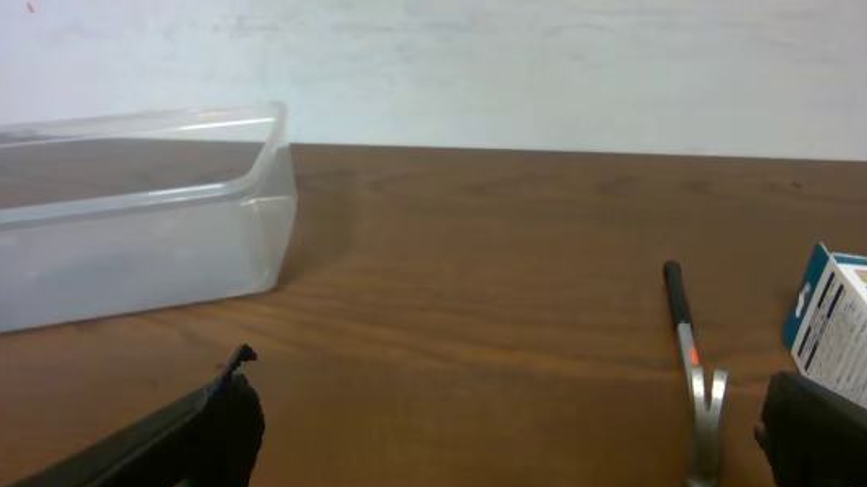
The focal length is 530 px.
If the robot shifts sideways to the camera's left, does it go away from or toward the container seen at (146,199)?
toward
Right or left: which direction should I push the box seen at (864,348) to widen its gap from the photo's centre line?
right
